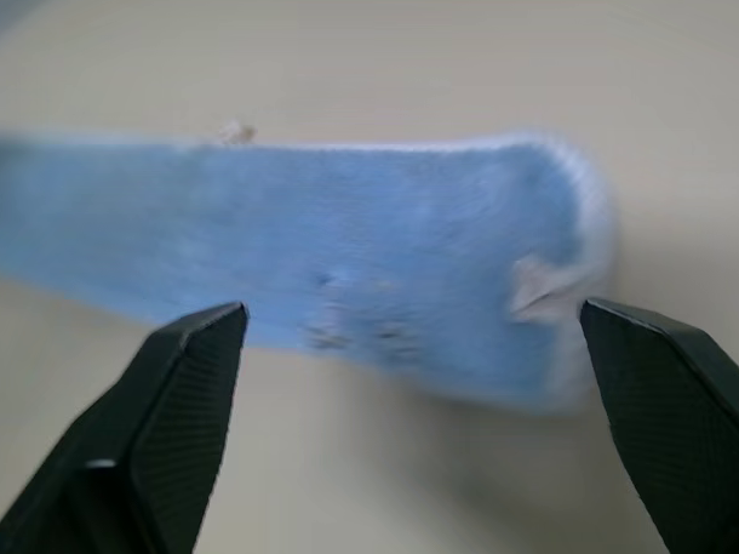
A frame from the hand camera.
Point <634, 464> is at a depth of 8 centimetres.
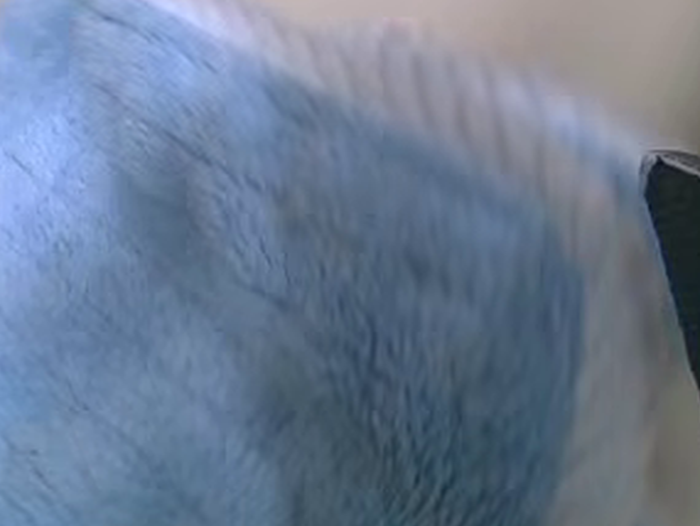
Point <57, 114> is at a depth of 15 centimetres.
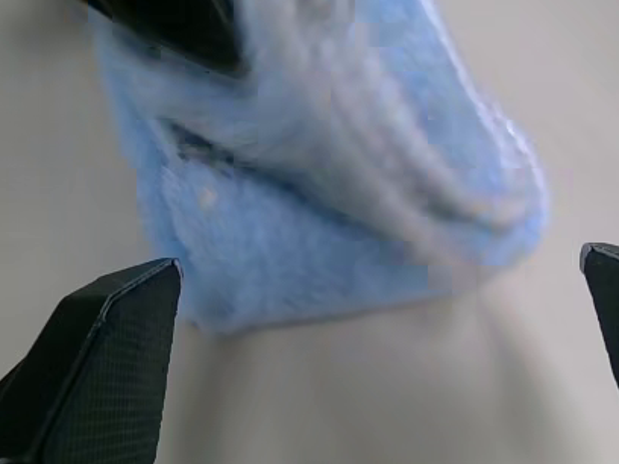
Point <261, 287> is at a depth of 14 centimetres.
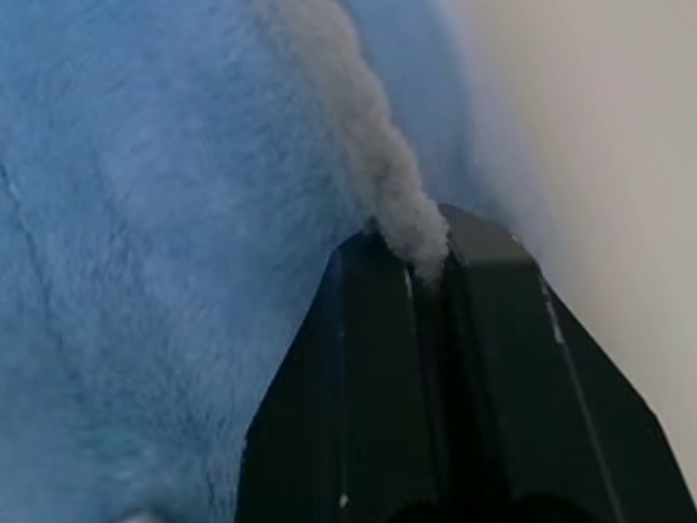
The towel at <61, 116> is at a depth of 10 centimetres.
